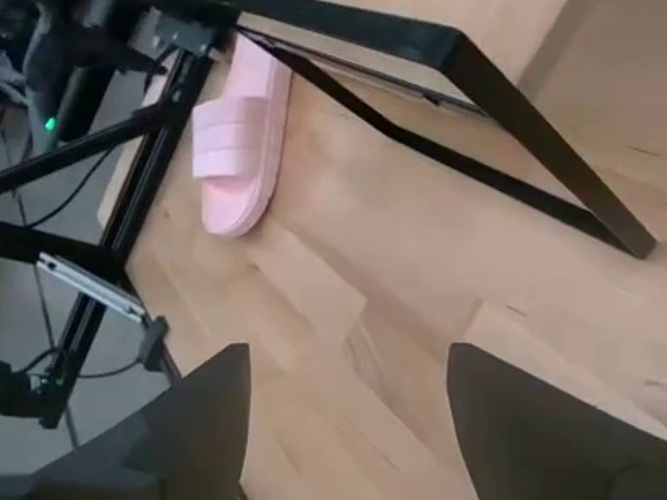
[request] Camera distance of the spot at pixel (473, 272)?
[reply] 12.8 inches.
[request] Is distance camera to the spot at pixel (412, 267) smaller than 10 inches?
[reply] No.
[request] What distance is the spot at pixel (237, 394) from the camera at?
[reply] 3.4 inches.
